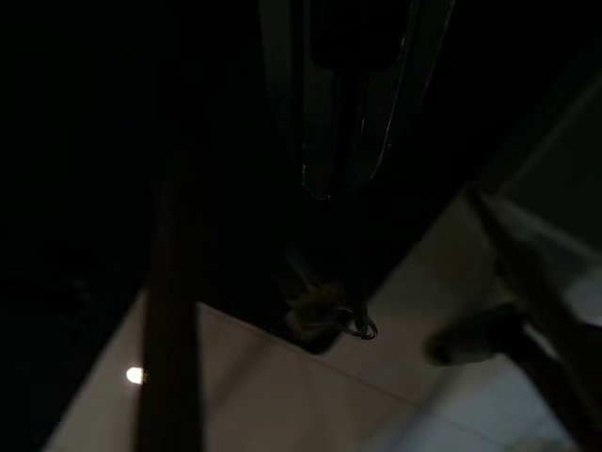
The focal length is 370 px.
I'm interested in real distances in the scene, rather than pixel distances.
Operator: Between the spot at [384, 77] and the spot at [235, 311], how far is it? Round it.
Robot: 83 cm
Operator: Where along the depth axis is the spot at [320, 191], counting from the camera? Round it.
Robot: 10 cm
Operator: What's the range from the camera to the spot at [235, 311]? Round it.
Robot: 85 cm
